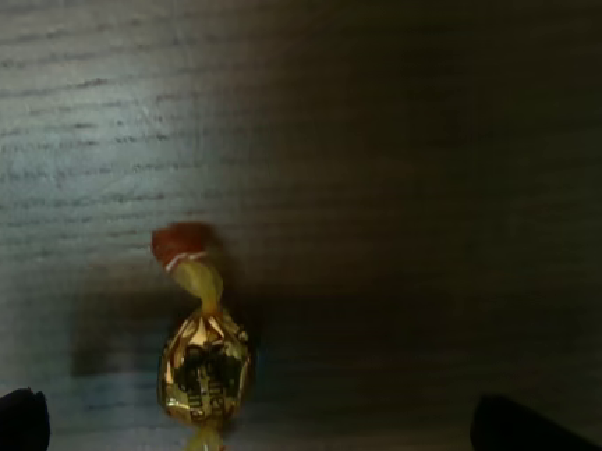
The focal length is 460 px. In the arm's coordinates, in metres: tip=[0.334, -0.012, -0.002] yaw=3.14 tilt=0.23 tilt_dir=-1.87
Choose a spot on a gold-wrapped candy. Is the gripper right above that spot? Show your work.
Gold-wrapped candy: pixel (206, 354)
Spot straight below the gripper: (263, 359)
Error right in the image ≈ -0.013 m
Error up in the image ≈ 0.009 m
Image right, in the arm's axes = (cos(yaw), sin(yaw)) = (cos(3.14), sin(3.14)) = (-1.000, 0.002)
Image up, in the arm's axes = (-sin(yaw), cos(yaw)) = (-0.002, -1.000)
Move = error right × image right + error up × image up = -0.013 × (-1.000, 0.002) + 0.009 × (-0.002, -1.000) = (0.013, -0.009) m
Target = tip + move = (0.334, -0.012) + (0.013, -0.009) = (0.347, -0.021) m
Length of the move = √(0.013² + (-0.009)²) = 0.016 m
Lined up (within 0.02 m)? 0.016 < 0.02, so yes
